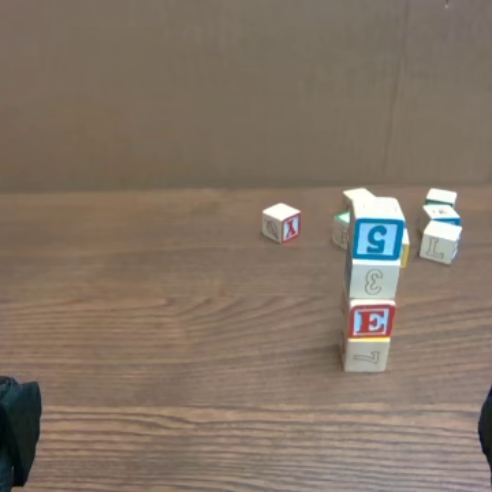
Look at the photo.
(1) Sliding the J-marked cube at x=279, y=216 toward the white cube at x=440, y=197? Push it right or left, as the camera sees it?
Solution: right
(2) If x were measured leftward from the right edge, which of the white cube at x=440, y=197 and the image centre would have the higher x, the centre or the object?
Solution: the centre
